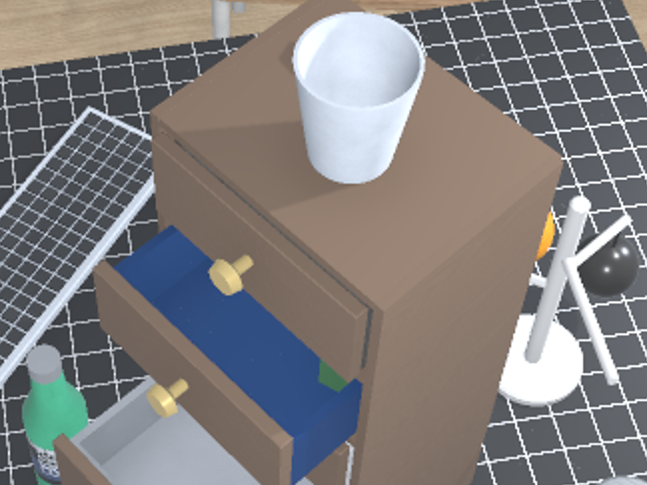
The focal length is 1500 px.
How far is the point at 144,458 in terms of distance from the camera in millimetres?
1377

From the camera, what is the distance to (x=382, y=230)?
1040 mm

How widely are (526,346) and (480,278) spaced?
0.489 metres

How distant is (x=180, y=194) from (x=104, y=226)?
1.794 feet

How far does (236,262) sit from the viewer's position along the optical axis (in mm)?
1081

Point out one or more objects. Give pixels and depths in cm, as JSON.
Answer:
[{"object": "bottle", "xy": [50, 418], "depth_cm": 134.0}, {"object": "cup", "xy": [356, 78], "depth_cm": 106.5}, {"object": "keyboard", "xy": [36, 250], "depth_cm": 161.7}]

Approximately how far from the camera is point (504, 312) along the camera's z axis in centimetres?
121.2

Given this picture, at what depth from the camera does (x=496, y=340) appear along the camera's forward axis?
1246mm

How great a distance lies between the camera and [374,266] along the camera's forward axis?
1.023 meters

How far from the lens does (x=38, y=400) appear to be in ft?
4.358

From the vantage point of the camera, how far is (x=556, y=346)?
158.4 centimetres

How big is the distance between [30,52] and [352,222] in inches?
74.80

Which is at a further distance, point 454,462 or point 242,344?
point 454,462

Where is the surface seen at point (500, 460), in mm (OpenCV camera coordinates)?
(175, 217, 1522)

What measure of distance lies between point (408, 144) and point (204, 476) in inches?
17.20

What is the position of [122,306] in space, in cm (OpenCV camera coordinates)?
(-15.4, 4.9, 114.5)
